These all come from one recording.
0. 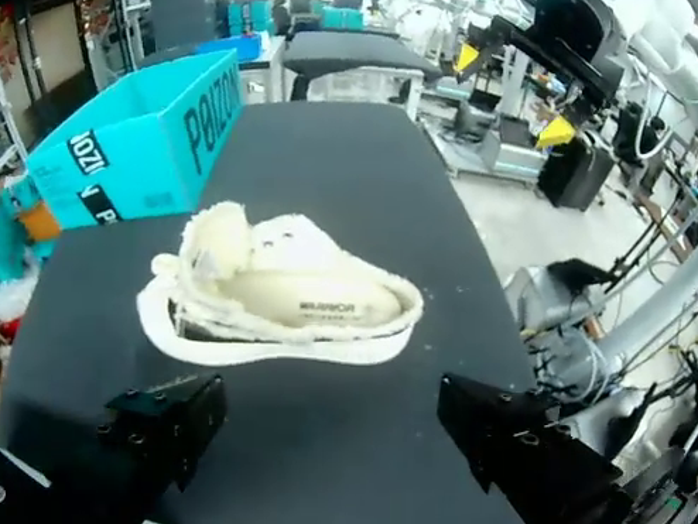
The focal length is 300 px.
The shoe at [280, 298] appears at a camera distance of 26.7 centimeters.
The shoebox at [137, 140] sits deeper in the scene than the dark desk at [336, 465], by 6.7 centimeters.
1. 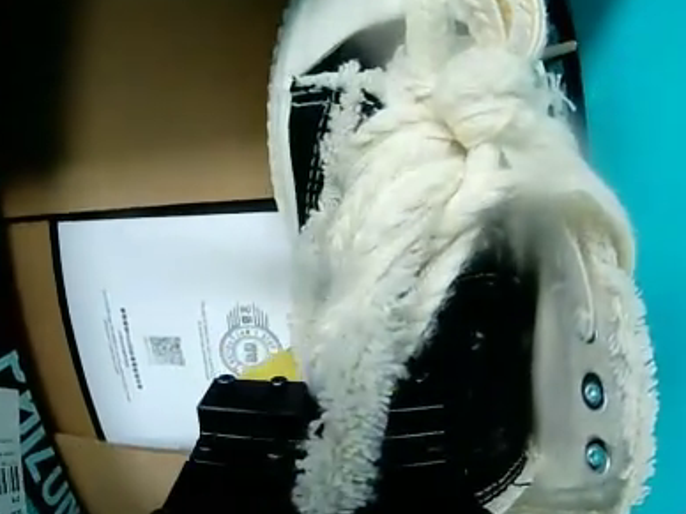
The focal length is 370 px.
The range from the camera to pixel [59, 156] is 11.9 centimeters.
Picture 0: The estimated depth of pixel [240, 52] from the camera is 107.4 centimeters.
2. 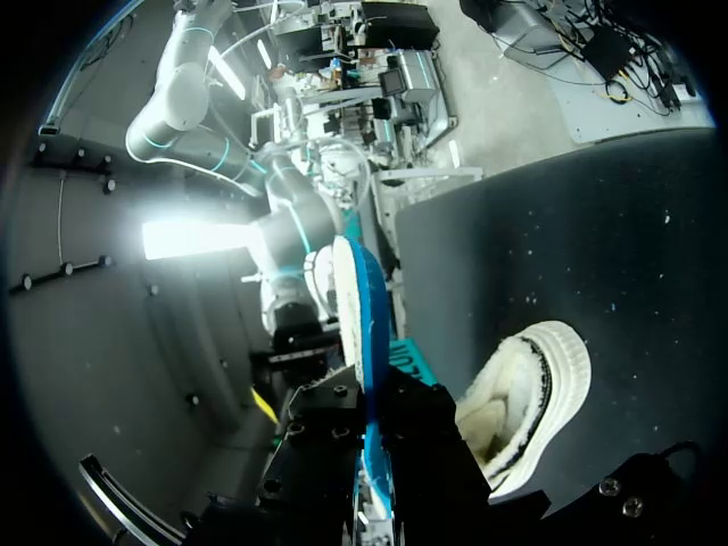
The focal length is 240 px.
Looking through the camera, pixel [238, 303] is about 427.3 centimeters away.
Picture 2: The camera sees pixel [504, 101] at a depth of 84.1 centimeters.
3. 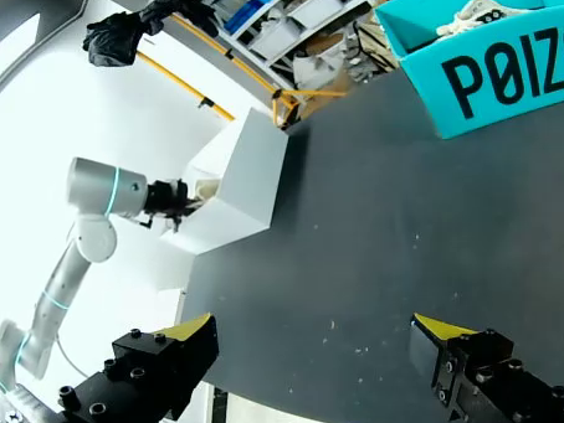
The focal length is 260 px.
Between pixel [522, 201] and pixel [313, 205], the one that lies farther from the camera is pixel [313, 205].
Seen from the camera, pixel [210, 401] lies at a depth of 143.7 centimeters.
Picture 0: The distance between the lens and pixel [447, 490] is 19.0 centimeters.
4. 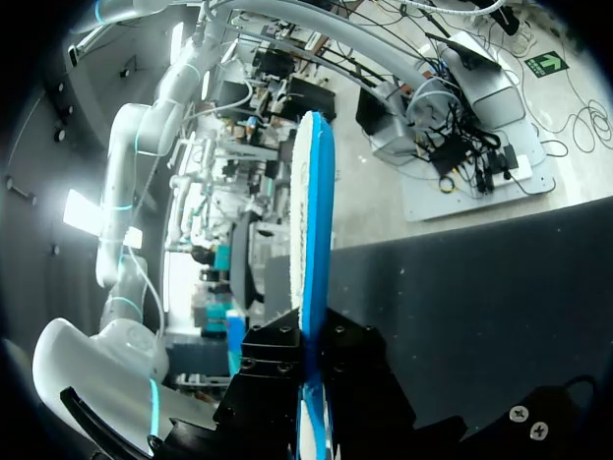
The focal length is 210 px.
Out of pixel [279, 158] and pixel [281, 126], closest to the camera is pixel [279, 158].
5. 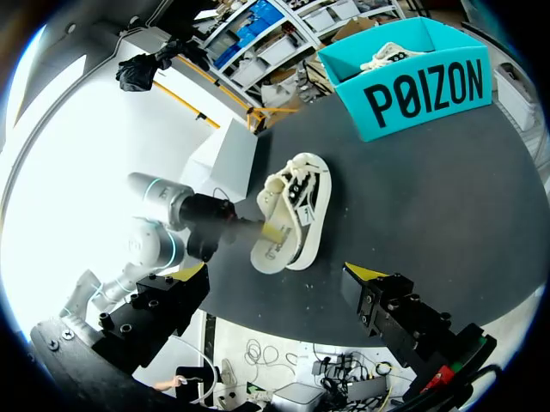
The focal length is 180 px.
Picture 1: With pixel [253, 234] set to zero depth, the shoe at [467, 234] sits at -7.8 centimeters.
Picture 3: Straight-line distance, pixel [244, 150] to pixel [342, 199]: 26.3 centimeters.
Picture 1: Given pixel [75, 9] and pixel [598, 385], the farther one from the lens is pixel [75, 9].
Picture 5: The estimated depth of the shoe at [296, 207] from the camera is 31.1 centimeters.
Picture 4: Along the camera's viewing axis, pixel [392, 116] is 82.4 centimeters out.
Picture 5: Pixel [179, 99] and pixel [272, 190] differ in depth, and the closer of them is pixel [272, 190].
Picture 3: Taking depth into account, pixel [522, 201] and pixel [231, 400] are 184.5 centimeters apart.
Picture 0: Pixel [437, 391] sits 25.1 centimeters from the camera.
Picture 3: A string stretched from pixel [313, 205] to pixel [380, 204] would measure 14.9 centimeters.
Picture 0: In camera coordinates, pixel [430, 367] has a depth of 26.6 centimeters.
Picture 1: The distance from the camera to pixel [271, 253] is 14.0 centimeters.
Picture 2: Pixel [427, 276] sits 48.5 centimeters from the camera.
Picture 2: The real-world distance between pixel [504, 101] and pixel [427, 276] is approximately 113.4 centimeters.
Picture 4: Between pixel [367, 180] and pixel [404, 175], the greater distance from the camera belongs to pixel [367, 180].
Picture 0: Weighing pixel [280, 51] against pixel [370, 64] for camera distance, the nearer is pixel [370, 64].
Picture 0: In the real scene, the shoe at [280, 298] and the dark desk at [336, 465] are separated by 15.7 centimeters, point to point.
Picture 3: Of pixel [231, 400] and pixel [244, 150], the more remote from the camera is pixel [231, 400].
